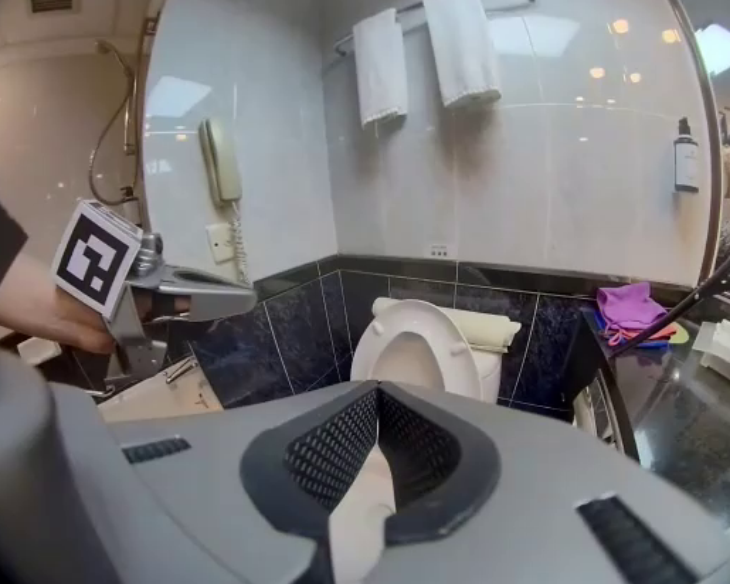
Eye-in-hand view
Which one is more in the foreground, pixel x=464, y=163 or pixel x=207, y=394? pixel x=464, y=163
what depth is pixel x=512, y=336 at approx. 485mm
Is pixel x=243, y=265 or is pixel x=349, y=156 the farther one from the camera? pixel x=349, y=156
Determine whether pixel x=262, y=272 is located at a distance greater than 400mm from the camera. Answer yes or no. yes
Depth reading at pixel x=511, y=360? approx. 565mm
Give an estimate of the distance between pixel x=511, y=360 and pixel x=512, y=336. approx. 140mm
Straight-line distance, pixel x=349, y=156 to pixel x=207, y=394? approx. 1157mm
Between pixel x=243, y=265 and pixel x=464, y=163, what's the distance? approx. 611mm
